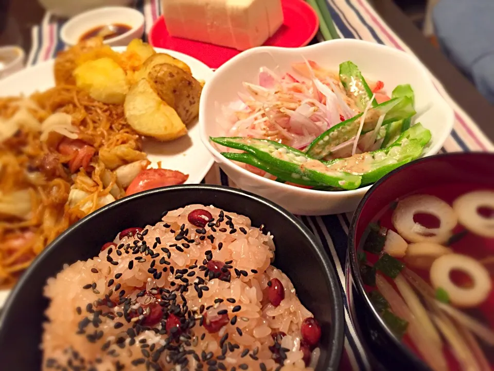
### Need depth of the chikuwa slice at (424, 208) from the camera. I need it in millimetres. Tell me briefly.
Roughly 229 millimeters.

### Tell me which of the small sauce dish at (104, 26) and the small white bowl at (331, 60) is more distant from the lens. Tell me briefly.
Probably the small sauce dish.

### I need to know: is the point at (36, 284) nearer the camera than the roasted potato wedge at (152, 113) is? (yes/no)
Yes.

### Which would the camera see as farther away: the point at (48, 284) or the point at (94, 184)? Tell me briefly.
My answer is the point at (94, 184).

